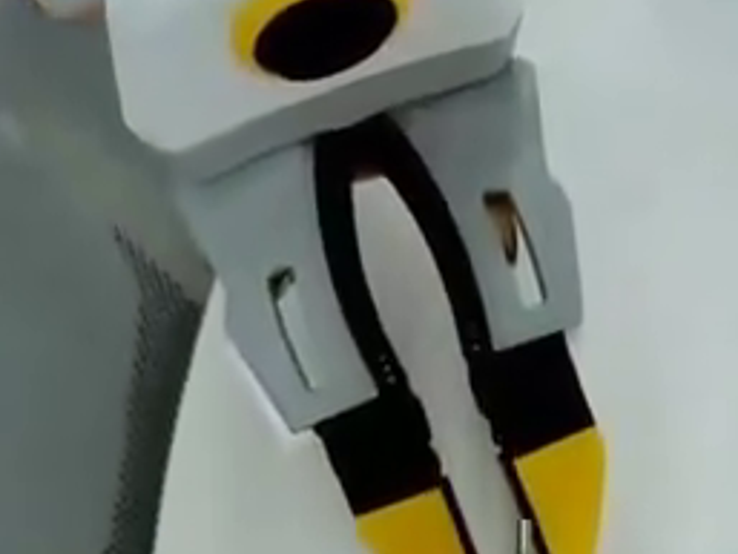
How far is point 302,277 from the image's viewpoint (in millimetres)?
126

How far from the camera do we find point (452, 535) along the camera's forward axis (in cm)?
12.0

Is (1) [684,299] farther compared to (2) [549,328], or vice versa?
(1) [684,299]

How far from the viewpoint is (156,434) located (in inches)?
10.83

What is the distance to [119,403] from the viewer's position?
25.8 cm

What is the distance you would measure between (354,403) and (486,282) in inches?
1.46

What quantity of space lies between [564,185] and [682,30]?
12.0 cm

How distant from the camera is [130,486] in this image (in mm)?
256

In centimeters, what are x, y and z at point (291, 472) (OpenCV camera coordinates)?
(-2.8, 6.5, 19.8)

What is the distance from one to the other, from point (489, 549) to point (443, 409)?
0.05m

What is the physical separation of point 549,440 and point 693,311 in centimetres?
9.7

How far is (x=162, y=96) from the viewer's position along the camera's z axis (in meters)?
0.09

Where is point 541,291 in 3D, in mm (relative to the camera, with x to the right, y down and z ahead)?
(37, 3, 127)

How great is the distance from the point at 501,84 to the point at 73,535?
242 mm

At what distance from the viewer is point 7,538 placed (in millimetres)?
205

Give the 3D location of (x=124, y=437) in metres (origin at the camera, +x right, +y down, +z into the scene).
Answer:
(-0.115, 0.067, 0.257)

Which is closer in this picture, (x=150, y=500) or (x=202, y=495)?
(x=202, y=495)

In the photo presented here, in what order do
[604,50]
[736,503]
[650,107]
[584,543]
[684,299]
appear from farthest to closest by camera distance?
[604,50], [650,107], [684,299], [736,503], [584,543]

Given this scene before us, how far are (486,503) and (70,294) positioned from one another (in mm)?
192

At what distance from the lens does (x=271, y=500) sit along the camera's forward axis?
19.5cm

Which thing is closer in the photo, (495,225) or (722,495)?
(495,225)

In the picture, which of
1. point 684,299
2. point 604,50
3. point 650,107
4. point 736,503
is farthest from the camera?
point 604,50

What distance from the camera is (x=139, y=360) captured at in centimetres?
27.3
